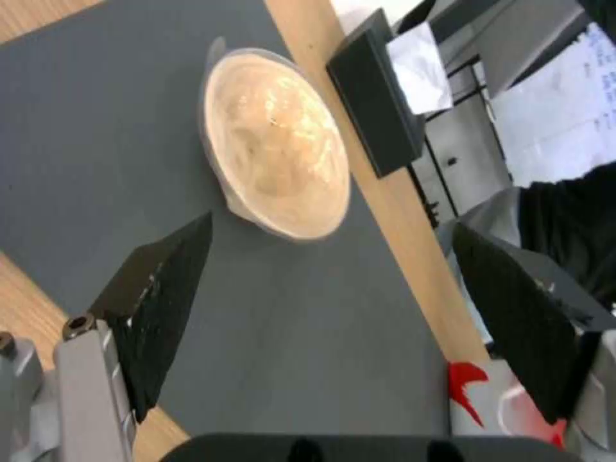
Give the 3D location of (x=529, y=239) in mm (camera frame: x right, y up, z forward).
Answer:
(765, -16, 1067)

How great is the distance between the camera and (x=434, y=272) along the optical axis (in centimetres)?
78.3

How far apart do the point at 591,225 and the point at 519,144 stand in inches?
69.45

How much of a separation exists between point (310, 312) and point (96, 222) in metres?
0.247

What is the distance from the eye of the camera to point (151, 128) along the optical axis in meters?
0.285

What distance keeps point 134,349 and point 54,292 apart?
0.611 feet

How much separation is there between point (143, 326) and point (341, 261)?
1.328 feet

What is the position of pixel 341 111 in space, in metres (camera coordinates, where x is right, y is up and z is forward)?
(0.063, 0.167, 0.572)

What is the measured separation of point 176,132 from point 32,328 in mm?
167

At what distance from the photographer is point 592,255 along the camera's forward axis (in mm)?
966

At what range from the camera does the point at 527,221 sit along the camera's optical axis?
3.596 feet

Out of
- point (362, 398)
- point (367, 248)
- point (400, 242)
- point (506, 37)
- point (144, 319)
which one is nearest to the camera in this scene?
point (144, 319)

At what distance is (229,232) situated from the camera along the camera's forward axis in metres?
0.329

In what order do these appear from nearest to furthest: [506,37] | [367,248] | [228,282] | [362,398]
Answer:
[228,282] → [362,398] → [367,248] → [506,37]

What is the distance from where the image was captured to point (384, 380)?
501 mm

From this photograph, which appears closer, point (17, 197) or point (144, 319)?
point (144, 319)

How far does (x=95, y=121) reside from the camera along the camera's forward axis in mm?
251

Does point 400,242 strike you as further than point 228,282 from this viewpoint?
Yes

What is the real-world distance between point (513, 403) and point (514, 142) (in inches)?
95.71

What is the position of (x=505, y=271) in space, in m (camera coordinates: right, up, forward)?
(0.062, -0.009, 0.096)

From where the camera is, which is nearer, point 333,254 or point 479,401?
point 333,254

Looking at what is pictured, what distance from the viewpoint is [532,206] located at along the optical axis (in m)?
1.104

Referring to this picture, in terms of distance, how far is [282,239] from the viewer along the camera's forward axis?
385mm
